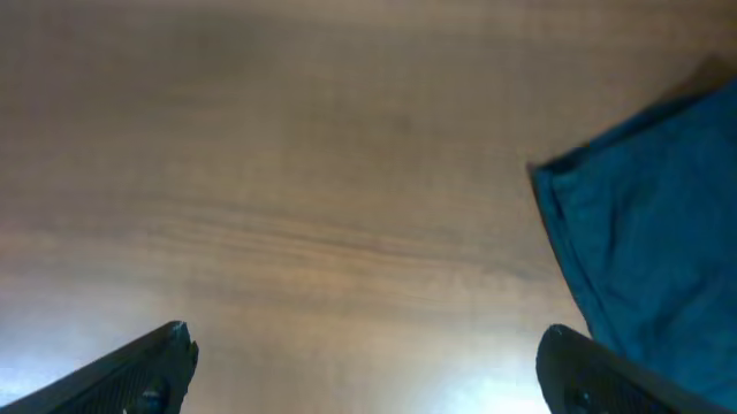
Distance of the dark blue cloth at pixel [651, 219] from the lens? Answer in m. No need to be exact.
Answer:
0.39
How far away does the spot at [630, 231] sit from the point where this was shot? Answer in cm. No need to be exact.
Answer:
39
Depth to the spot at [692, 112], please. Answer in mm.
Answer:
399
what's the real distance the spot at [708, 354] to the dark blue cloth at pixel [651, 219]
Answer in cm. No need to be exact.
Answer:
14
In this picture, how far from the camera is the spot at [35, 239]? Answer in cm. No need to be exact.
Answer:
41
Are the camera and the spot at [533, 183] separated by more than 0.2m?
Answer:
yes
